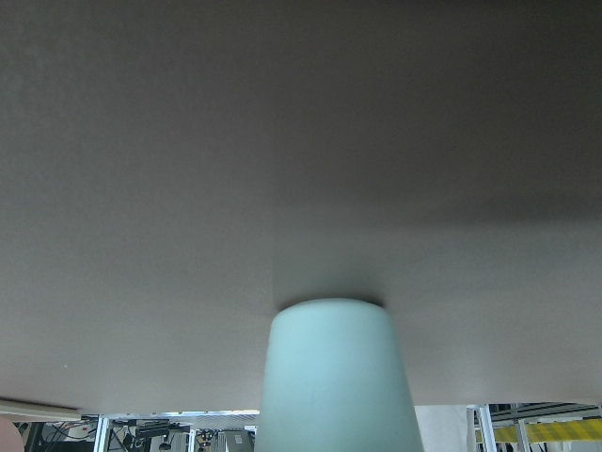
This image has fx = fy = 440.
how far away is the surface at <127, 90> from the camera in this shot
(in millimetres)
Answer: 78
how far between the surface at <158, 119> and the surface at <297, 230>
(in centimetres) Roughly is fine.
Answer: 6
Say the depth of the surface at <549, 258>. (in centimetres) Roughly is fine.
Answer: 16
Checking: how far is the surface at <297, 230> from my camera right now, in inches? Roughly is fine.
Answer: 5
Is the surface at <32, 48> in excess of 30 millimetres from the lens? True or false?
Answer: true
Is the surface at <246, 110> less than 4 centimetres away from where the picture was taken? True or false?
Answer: false
